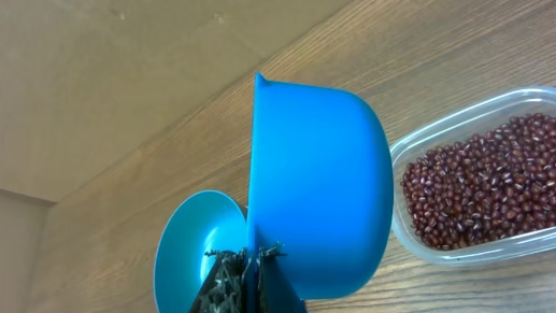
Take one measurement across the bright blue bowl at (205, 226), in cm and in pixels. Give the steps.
Physical size ≈ 15.0 cm
Edge pixels: (154, 294), (233, 201)
Size in pixels = sqrt((233 - 154)^2 + (294 - 201)^2) = 122 px
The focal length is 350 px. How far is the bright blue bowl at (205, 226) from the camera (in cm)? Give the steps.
Depth = focal length * physical size / size in pixels = 350 * 15.0 / 122 = 43.0 cm
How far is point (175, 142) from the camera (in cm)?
70.5
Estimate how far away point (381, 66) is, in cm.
44.8
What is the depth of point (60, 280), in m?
0.83
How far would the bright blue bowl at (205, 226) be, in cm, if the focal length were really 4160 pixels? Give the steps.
Depth = focal length * physical size / size in pixels = 4160 * 15.0 / 122 = 511.5 cm
